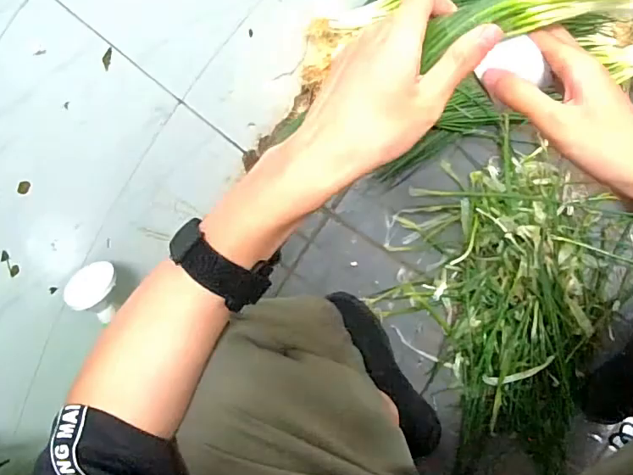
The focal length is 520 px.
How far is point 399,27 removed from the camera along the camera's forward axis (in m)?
0.278

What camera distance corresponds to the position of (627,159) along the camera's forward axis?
254 millimetres

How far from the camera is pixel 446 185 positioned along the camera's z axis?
0.826 meters

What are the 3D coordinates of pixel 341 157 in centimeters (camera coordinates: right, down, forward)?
(1.3, -4.4, 28.3)

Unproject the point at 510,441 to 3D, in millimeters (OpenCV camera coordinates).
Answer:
(289, 315, 713)

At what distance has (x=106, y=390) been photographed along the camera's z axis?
0.274m

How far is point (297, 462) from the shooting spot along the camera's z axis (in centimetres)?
34.6

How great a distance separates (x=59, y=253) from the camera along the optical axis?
0.637 m

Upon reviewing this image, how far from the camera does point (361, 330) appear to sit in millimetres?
837

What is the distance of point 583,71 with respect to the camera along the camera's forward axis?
269 mm

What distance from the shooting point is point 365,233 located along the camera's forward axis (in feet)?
2.828
